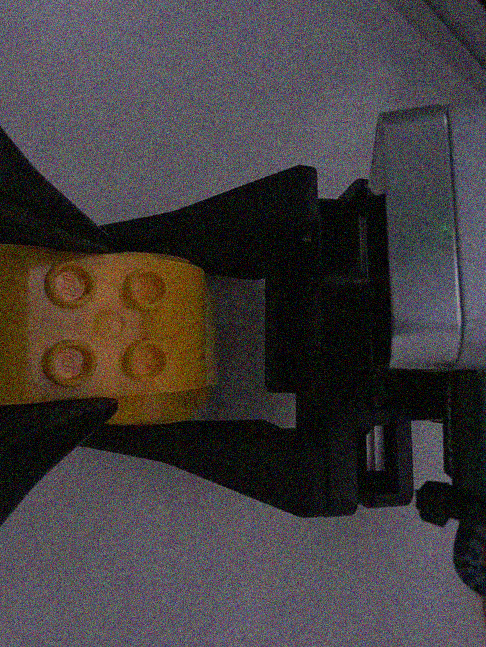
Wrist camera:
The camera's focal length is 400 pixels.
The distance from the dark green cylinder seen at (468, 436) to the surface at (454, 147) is 2.1 inches.
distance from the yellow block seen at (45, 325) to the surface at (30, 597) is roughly 4.1 inches
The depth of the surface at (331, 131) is 9.3 inches.
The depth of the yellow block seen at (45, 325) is 3.3 inches.
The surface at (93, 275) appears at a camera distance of 3.4 inches.
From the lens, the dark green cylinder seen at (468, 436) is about 3.1 inches away.
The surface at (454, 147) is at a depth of 2.4 inches.
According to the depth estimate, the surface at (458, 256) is 2.3 inches from the camera.
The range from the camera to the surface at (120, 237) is 4.9 inches.
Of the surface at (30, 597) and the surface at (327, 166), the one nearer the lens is the surface at (30, 597).
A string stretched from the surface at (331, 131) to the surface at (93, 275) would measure 8.0 inches.
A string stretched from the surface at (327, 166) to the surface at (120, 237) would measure 6.1 inches.
